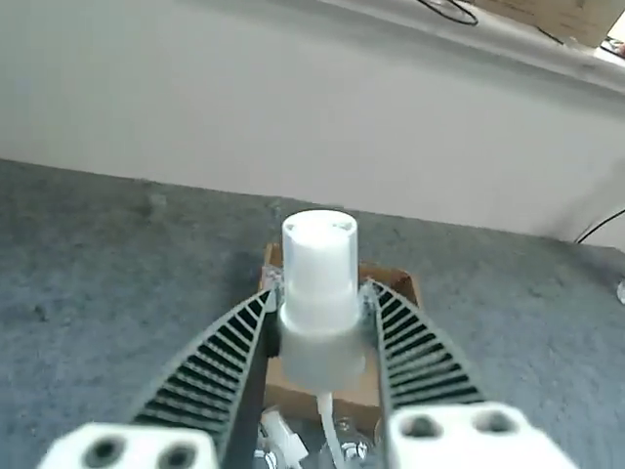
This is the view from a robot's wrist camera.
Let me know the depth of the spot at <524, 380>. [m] Its depth is about 0.430 metres.
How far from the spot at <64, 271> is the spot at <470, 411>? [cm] Somewhere around 38.1 centimetres.
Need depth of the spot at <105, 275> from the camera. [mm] It's 385 millimetres away.
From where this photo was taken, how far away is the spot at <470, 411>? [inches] Roughly 3.1 inches.
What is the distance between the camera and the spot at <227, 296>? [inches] 15.9 inches or so.
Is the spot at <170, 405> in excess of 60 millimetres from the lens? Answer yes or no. yes
